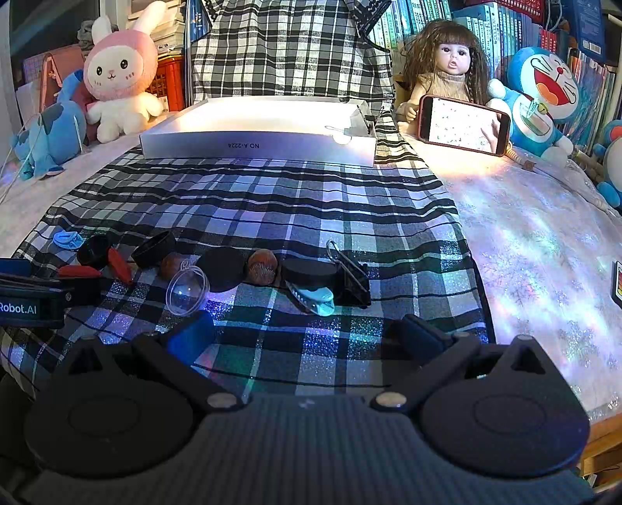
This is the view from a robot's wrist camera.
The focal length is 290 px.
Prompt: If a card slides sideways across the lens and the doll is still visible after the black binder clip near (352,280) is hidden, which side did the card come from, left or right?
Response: left

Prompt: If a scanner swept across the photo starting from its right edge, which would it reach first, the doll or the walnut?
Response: the doll

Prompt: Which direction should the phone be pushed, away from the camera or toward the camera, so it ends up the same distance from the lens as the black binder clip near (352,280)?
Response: toward the camera

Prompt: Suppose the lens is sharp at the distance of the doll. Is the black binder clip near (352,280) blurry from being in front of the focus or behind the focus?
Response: in front of the focus

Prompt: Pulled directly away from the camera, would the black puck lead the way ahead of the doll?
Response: no

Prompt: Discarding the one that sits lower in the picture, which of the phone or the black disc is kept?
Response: the phone

